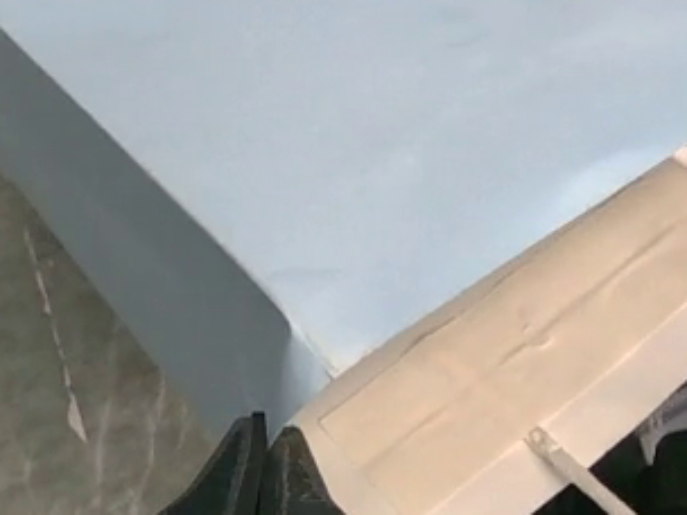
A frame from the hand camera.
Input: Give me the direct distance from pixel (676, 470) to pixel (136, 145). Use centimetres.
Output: 50.3
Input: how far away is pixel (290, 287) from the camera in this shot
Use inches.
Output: 5.2
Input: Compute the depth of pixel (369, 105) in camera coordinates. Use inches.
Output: 6.1
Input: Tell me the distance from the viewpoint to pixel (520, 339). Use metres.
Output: 0.226
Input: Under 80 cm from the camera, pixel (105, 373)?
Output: Yes
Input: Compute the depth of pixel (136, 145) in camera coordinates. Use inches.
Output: 6.0
